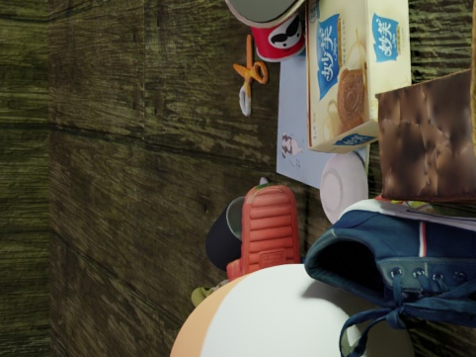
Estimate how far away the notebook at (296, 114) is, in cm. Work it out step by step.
Edges: (303, 53), (303, 183)
True span across the line of sight ~ 17.0 cm
Span in pixels = 183 - 53 = 130 px
Focal length ~ 910 px
Distance = focal length * true span / span in pixels = 910 * 17.0 / 130 = 119.0 cm
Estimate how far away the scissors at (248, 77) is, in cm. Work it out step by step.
Edges: (247, 34), (246, 116)
True span across the line of sight ~ 12.6 cm
Span in pixels = sqrt((247 - 246)**2 + (116 - 34)**2) = 82 px
Distance = focal length * true span / span in pixels = 910 * 12.6 / 82 = 139.8 cm
